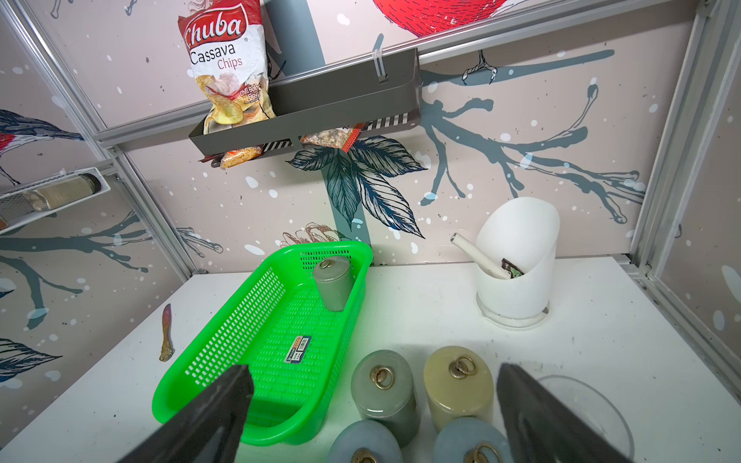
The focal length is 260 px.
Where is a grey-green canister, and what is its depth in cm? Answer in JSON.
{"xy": [382, 386], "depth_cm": 30.7}
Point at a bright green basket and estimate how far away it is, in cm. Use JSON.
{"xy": [274, 311], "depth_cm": 58.5}
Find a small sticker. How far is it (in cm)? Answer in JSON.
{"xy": [294, 357], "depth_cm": 48.1}
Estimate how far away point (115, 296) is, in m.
0.69
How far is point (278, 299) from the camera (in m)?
0.61
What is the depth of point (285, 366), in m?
0.47
